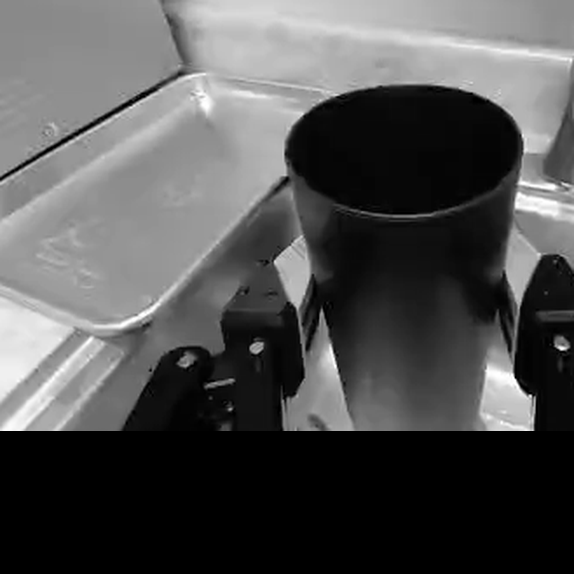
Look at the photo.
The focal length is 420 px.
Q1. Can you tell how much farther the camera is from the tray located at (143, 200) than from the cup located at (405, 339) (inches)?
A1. 11.2 in

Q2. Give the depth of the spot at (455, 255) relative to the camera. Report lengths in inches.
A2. 4.6 in

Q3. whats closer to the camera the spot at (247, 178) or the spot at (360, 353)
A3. The spot at (360, 353)

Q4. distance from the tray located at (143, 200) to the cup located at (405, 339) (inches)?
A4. 13.1 in

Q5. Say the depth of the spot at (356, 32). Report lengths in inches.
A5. 17.7 in

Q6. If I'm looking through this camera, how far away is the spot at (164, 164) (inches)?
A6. 18.3 in

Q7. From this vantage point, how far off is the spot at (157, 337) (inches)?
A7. 13.2 in

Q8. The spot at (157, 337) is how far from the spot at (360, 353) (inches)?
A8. 8.4 in

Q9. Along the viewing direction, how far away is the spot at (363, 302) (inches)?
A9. 5.4 in

